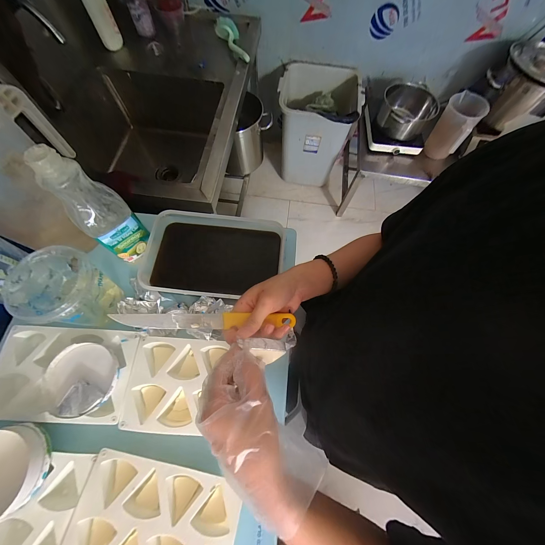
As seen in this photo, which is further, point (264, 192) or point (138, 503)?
point (264, 192)

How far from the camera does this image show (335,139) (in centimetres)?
127.4

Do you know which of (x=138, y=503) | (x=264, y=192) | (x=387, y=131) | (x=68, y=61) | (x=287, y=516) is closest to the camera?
(x=287, y=516)

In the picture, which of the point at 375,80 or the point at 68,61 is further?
the point at 375,80

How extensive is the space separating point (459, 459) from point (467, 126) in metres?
1.41

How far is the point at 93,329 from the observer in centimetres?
41.4

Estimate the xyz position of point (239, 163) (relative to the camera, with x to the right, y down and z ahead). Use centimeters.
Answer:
(-17.7, -59.0, 124.7)

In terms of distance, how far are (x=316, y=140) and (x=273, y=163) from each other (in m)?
0.46

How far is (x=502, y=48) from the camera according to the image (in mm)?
1300

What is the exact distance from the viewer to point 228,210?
1.29m

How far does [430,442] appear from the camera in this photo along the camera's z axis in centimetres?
36.3

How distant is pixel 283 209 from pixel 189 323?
1.33m

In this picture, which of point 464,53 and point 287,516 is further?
point 464,53

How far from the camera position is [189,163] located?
1.02 m

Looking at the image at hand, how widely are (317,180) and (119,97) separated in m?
1.11

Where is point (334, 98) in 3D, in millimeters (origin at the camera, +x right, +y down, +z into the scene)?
(340, -963, 1274)

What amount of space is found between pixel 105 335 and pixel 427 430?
0.57 m

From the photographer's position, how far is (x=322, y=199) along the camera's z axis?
61.26 inches

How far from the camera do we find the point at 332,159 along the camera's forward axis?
1412 mm

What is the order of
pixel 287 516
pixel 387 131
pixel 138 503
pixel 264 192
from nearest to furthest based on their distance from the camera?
pixel 287 516 → pixel 138 503 → pixel 387 131 → pixel 264 192

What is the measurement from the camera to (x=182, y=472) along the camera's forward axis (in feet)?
1.13

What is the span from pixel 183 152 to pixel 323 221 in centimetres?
90.9

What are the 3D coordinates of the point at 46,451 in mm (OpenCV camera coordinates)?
(-333, 262, 339)
